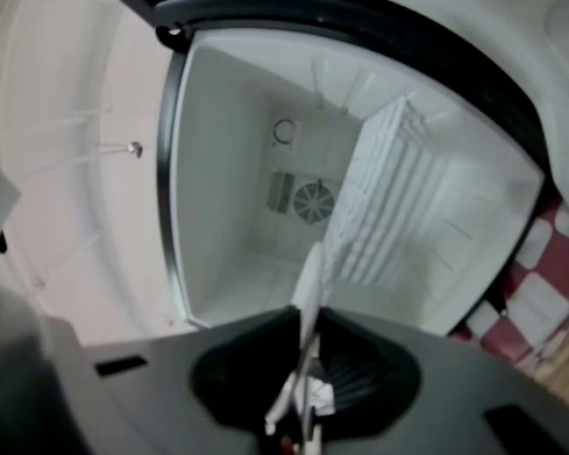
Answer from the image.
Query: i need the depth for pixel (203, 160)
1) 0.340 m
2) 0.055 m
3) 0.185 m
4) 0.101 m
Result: 3
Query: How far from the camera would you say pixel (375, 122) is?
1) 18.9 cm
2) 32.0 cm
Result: 1
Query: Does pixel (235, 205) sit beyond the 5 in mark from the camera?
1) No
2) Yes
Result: 2
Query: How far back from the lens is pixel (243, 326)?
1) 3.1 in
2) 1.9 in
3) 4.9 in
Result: 1
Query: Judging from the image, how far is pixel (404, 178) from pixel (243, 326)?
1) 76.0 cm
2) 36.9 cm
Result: 2
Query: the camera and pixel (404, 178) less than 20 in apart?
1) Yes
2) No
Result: 1
